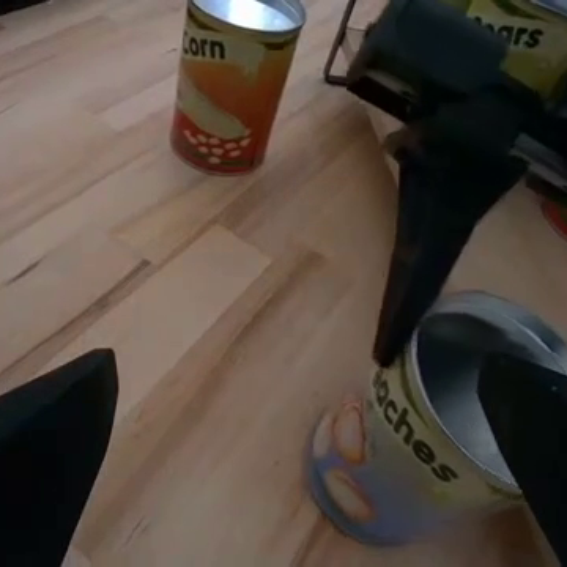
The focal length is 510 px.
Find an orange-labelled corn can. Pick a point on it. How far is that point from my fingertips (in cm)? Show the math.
Where the fingertips would meet: pixel (309, 377), depth ≈ 11.0 cm
Orange-labelled corn can: pixel (238, 38), depth ≈ 26.8 cm
Ahead = object depth - fingertip depth = 26.8 - 11.0 = 15.8 cm
Right of the fingertips ≈ -2.2 cm
Down from the fingertips ≈ -15.1 cm
Total distance = √(ahead² + right² + down²) = √(15.8² + (-2.2)² + (-15.1)²) = 22.0 cm
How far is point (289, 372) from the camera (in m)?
0.26
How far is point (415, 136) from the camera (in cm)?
15.3
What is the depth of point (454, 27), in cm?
13.1
